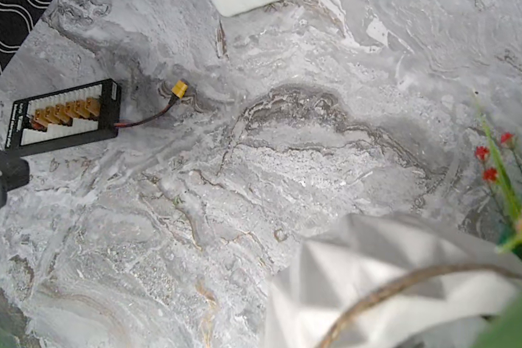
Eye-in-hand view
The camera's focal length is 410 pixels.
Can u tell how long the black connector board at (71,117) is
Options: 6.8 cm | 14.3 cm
14.3 cm

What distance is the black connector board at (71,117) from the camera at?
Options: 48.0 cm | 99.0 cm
48.0 cm

